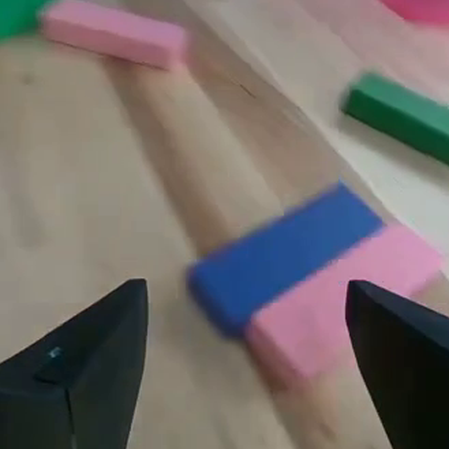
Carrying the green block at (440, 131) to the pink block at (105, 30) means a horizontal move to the left in the frame.
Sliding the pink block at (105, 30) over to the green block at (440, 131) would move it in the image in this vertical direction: down.
